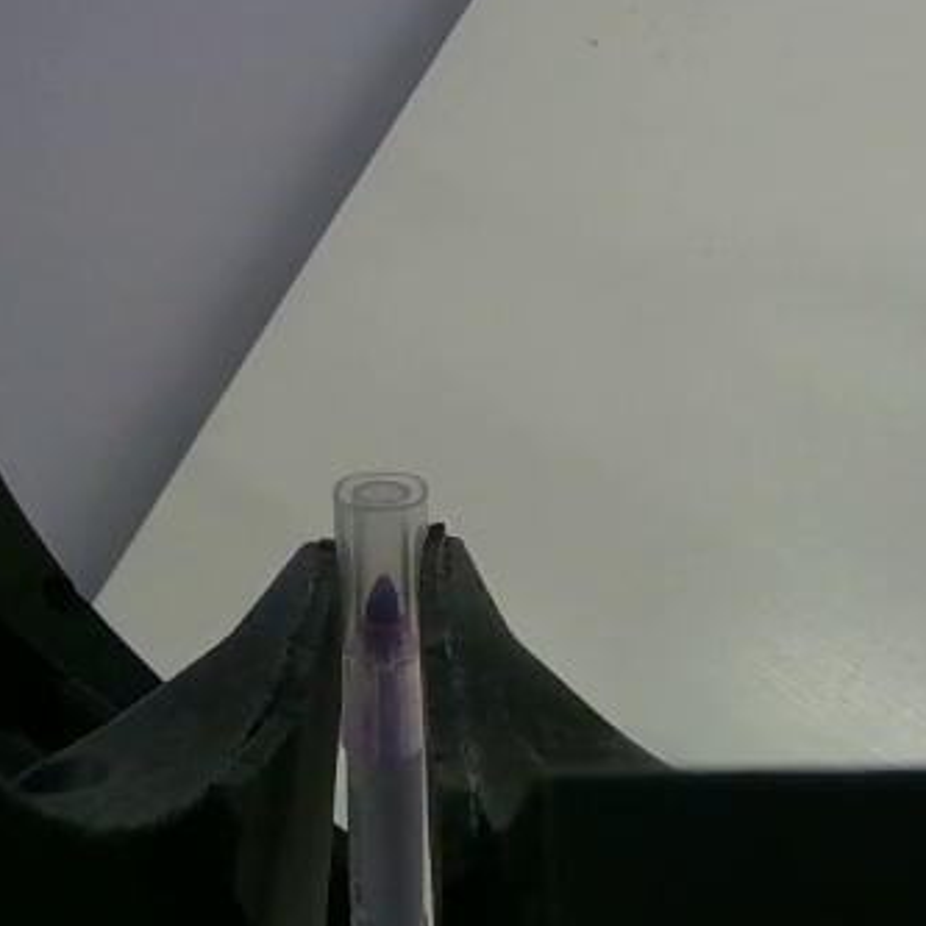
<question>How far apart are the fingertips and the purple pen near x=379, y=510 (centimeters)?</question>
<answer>1.1 centimeters</answer>
